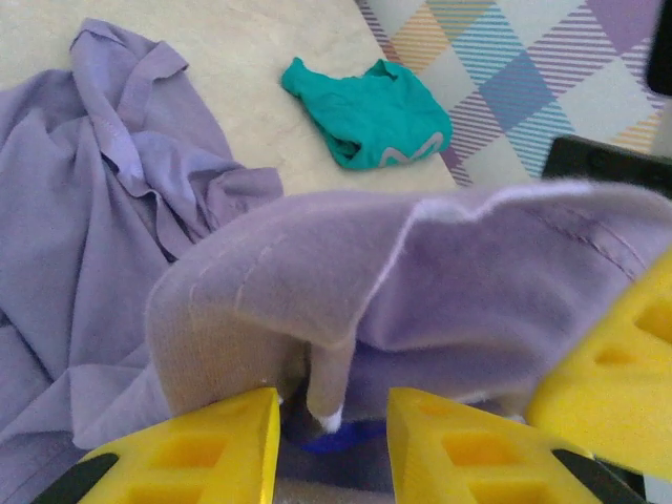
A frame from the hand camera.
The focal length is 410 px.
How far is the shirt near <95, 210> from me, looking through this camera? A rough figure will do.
28 centimetres
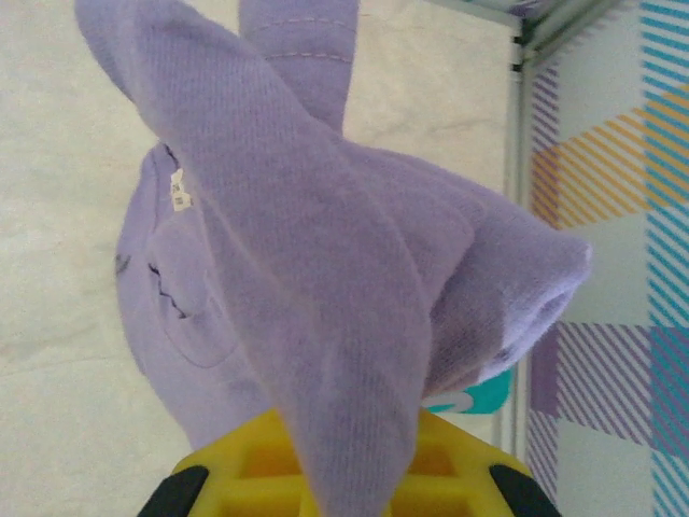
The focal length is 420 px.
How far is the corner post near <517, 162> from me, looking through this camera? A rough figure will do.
41 centimetres
